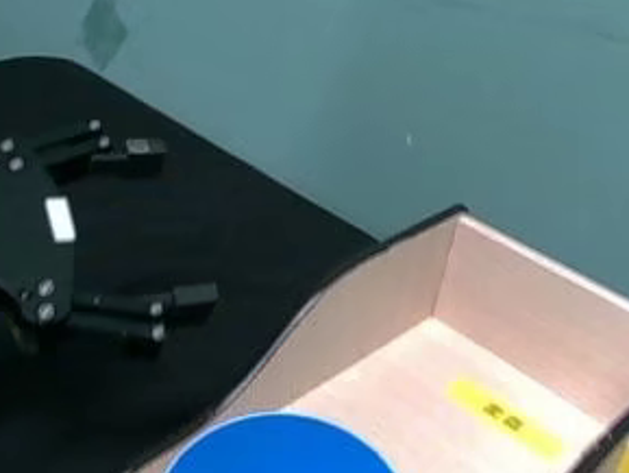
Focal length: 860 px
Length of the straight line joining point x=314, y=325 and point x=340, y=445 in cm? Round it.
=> They're about 16 cm apart.
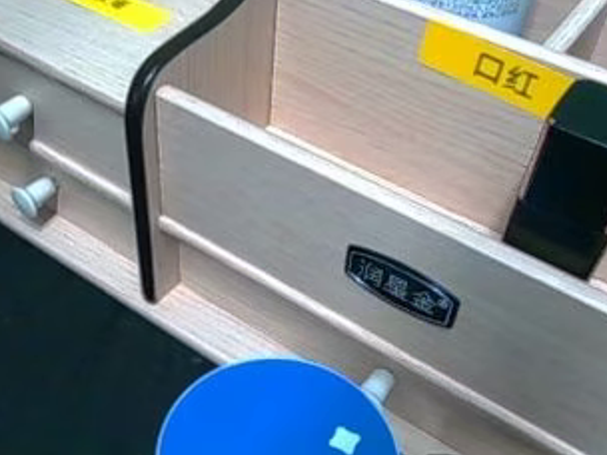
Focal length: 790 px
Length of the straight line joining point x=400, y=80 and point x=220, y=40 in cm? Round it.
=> They're about 5 cm apart.
